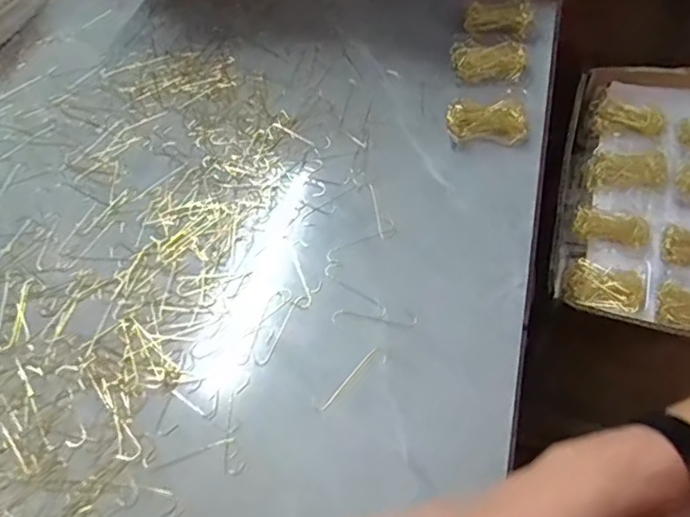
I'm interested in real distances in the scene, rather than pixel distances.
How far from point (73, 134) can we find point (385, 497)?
1.527ft

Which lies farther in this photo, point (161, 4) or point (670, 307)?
point (161, 4)

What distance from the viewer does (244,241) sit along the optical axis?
1.627 feet

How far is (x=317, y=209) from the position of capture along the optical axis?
50.9cm

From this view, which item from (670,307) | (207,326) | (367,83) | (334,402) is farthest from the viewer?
(367,83)

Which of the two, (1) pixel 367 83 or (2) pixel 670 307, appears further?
(1) pixel 367 83

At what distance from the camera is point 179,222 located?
516mm

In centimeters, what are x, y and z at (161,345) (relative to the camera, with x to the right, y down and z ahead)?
(-13.8, 6.6, 45.0)

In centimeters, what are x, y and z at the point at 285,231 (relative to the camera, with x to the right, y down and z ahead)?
(-5.0, -2.2, 49.5)

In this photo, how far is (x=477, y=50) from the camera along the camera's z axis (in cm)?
58.4

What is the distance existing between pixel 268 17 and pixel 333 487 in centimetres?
53.4

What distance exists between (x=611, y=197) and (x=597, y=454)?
0.363m

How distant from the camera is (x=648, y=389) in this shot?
58.6 centimetres

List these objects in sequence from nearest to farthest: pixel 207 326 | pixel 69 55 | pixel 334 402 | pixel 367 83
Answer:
pixel 334 402, pixel 207 326, pixel 367 83, pixel 69 55

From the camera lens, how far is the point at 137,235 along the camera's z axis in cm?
51.3

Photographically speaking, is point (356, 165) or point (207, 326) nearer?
point (207, 326)

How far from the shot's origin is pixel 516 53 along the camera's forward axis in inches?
22.45

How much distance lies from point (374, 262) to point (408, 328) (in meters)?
0.067

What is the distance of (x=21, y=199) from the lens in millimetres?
552

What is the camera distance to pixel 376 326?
1.431 feet

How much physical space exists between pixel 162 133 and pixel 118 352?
0.237 metres

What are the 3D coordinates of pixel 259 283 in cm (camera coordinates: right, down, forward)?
(-6.8, 2.0, 47.1)

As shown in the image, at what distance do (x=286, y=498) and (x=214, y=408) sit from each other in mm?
82
